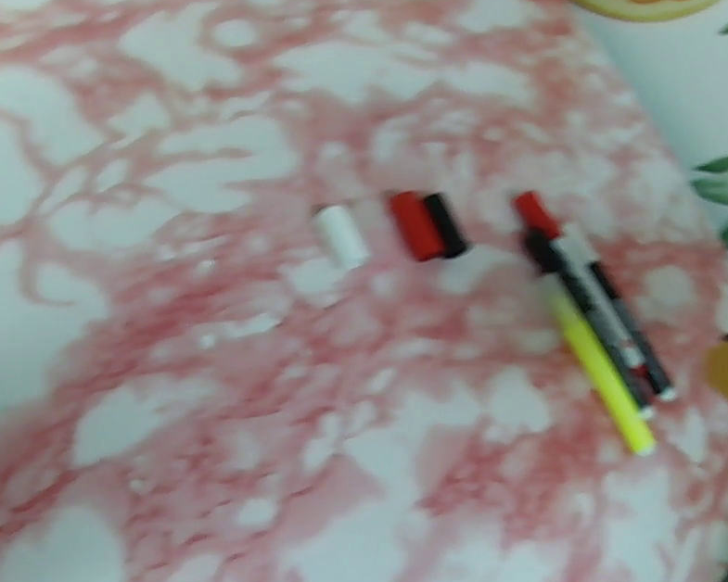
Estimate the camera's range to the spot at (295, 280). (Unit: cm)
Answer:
30.0
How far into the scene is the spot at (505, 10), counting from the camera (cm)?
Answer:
56.3
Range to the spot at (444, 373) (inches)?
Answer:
12.6
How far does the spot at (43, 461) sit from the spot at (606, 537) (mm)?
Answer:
303
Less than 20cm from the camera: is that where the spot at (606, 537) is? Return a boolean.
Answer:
False
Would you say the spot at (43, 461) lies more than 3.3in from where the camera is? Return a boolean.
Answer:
True
